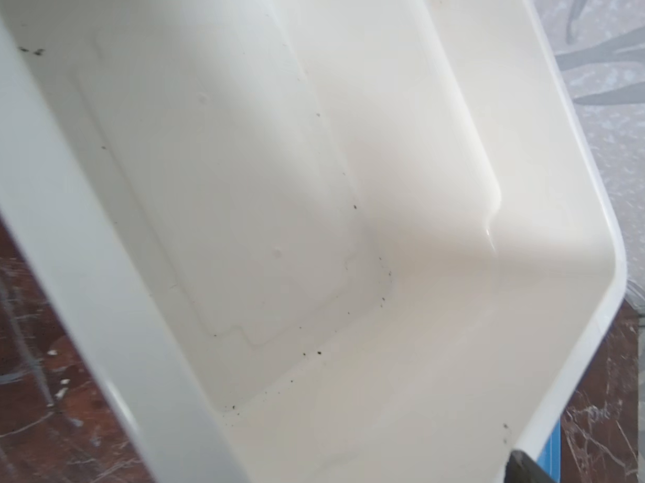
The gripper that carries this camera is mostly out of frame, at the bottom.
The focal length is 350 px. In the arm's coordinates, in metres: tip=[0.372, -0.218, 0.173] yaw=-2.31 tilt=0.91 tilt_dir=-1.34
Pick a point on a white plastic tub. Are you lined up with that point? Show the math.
White plastic tub: at (278, 153)
Where the gripper would land if it went straight down: (206, 412)
Gap right in the image: about 0.033 m
Gap up in the image: about 0.175 m
Image right, in the arm's axes = (cos(yaw), sin(yaw)) = (cos(-2.31), sin(-2.31)) = (-0.674, -0.739)
Image up, in the arm's axes = (-sin(yaw), cos(yaw)) = (0.739, -0.674)
Move = gap right * image right + gap up * image up = 0.033 * (-0.674, -0.739) + 0.175 * (0.739, -0.674) = (0.107, -0.142) m
Target = tip + move = (0.372, -0.218) + (0.107, -0.142) = (0.479, -0.360) m
Distance to move = sqrt(0.107^2 + (-0.142)^2) = 0.178 m
Lined up (within 0.02 m)? 0.178 >= 0.02, so no
